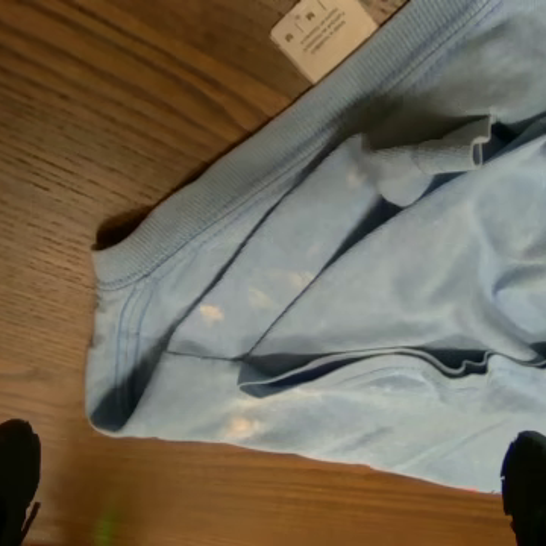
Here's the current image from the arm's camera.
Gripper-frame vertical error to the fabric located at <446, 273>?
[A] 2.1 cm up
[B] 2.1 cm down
[B] 2.1 cm down
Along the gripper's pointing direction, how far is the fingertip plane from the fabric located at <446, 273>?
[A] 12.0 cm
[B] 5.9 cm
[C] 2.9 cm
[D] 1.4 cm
[A] 12.0 cm
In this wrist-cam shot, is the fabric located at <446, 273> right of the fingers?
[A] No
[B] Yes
[B] Yes
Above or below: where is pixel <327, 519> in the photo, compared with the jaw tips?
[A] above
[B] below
[B] below
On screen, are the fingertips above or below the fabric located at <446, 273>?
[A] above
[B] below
[B] below
